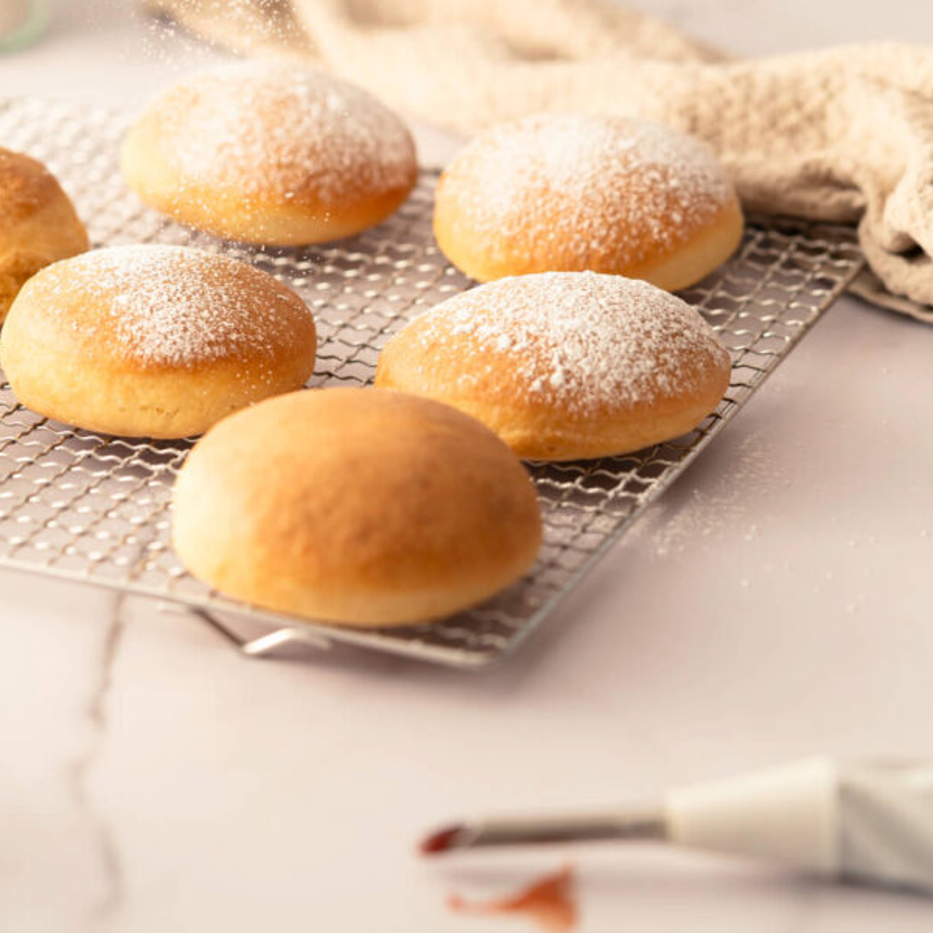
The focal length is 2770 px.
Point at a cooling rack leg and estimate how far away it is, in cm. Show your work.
Location: (263, 639)
Edges: (187, 610), (330, 647)
Size in the image = sqrt((330 - 187)^2 + (647 - 610)^2) = 148 px
Actual size ≈ 3.8 cm
Depth = focal length * actual size / size in the image = 2770 * 3.8 / 148 = 71.1 cm
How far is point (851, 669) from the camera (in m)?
0.71
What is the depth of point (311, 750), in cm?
68.0
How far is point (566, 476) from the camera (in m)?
0.79
